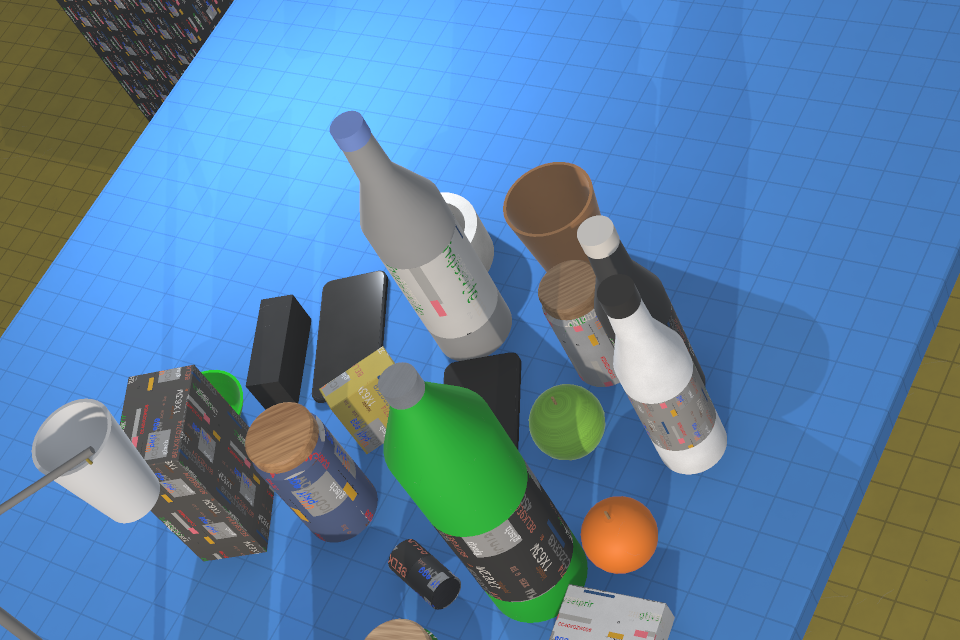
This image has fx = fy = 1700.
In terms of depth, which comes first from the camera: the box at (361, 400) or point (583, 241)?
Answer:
Point (583, 241)
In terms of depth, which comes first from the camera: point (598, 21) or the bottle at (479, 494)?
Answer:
The bottle at (479, 494)
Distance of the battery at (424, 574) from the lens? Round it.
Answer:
About 144 centimetres
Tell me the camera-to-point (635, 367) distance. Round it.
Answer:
About 133 centimetres
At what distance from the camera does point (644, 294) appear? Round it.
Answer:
About 137 centimetres
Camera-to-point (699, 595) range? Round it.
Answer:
About 138 centimetres
